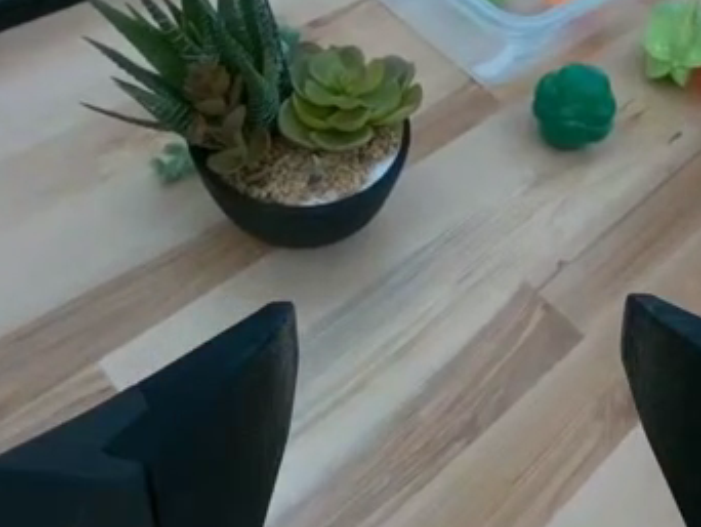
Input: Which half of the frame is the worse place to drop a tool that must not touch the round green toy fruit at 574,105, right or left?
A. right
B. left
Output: A
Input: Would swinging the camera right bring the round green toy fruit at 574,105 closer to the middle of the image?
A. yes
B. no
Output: A
